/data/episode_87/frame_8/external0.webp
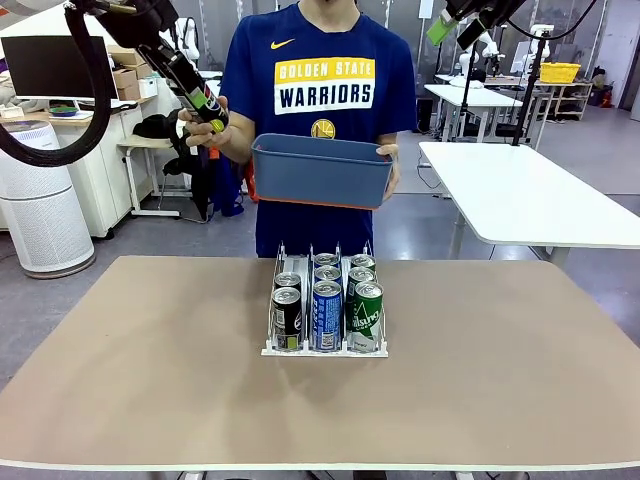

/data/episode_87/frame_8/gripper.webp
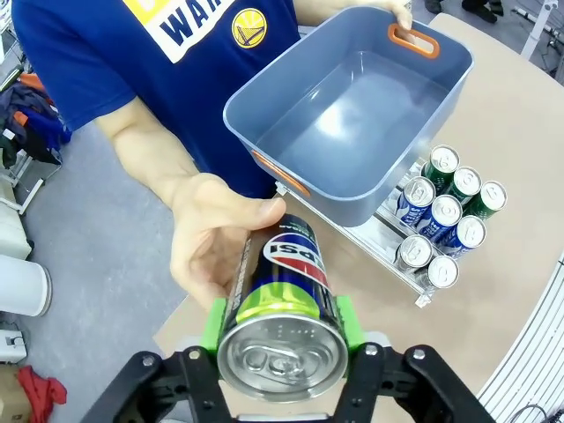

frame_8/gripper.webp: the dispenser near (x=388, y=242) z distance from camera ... 23.3 inches
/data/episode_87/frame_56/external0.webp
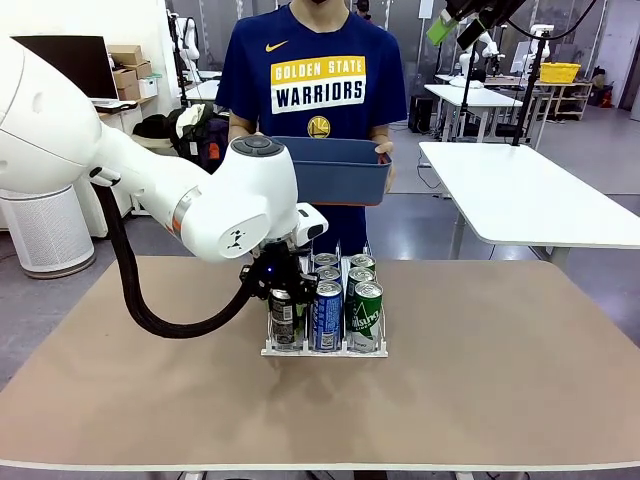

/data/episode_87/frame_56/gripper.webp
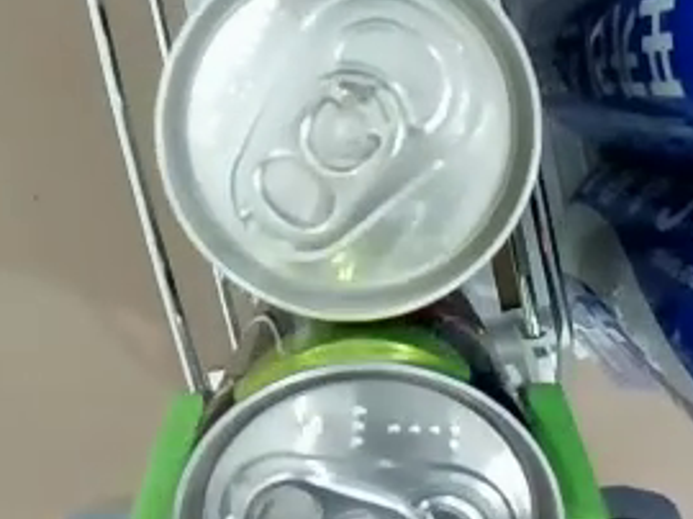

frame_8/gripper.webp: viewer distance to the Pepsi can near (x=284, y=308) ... 4.3 inches
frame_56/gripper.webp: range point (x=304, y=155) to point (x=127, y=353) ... 6.1 inches
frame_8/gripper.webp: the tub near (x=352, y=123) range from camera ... 16.1 inches
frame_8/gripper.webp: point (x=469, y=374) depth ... 19.3 inches
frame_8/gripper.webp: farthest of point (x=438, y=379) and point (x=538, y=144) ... point (x=538, y=144)
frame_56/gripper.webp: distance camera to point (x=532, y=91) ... 4.7 inches
